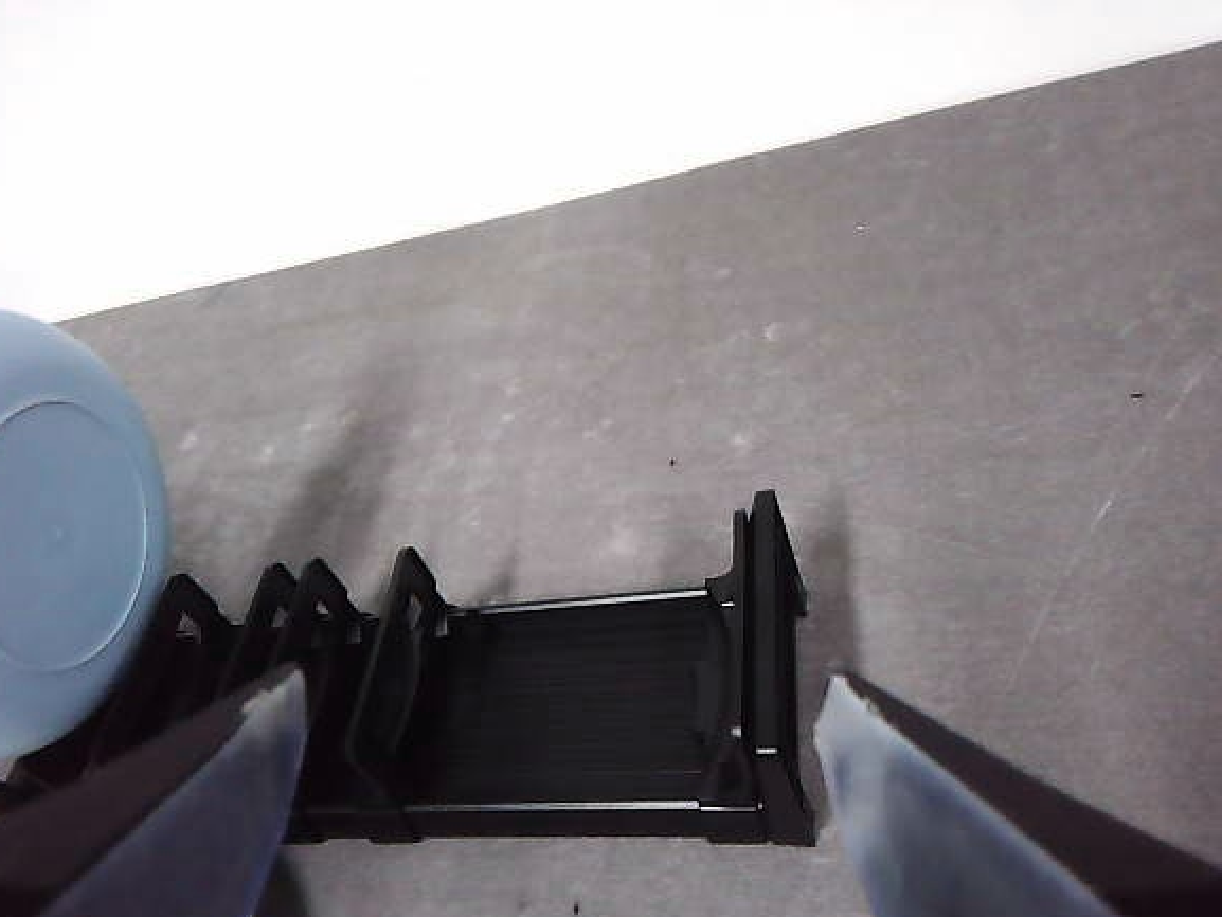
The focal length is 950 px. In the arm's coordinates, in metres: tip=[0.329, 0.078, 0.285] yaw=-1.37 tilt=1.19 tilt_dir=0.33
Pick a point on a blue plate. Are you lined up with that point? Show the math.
Blue plate: pixel (20, 532)
Where the gripper would land if lowered straight down: below the image
Offset right in the image ~ -0.252 m
Offset up in the image ~ 0.182 m
Image right, in the arm's axes = (cos(yaw), sin(yaw)) = (cos(-1.37), sin(-1.37)) = (0.199, -0.980)
Image up, in the arm's axes = (-sin(yaw), cos(yaw)) = (0.980, 0.199)
Move = offset right * image right + offset up * image up = -0.252 * (0.199, -0.980) + 0.182 * (0.980, 0.199) = (0.128, 0.283) m
Goal = tip + move = (0.329, 0.078) + (0.128, 0.283) = (0.457, 0.361) m
Length of the move = sqrt(0.128**2 + 0.283**2) = 0.311 m
Lined up (within 0.02 m)? 0.311 >= 0.02, so no
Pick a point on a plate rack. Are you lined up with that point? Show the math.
Plate rack: pixel (570, 723)
Where the gripper would land if lowered straight down: below the image
Offset right in the image ~ -0.077 m
Offset up in the image ~ 0.166 m
Image right, in the arm's axes = (cos(yaw), sin(yaw)) = (cos(-1.37), sin(-1.37)) = (0.199, -0.980)
Image up, in the arm's axes = (-sin(yaw), cos(yaw)) = (0.980, 0.199)
Move = offset right * image right + offset up * image up = -0.077 * (0.199, -0.980) + 0.166 * (0.980, 0.199) = (0.147, 0.108) m
Goal = tip + move = (0.329, 0.078) + (0.147, 0.108) = (0.476, 0.186) m
Length of the move = sqrt(0.147**2 + 0.108**2) = 0.182 m
Lined up (within 0.02 m)? 0.182 >= 0.02, so no
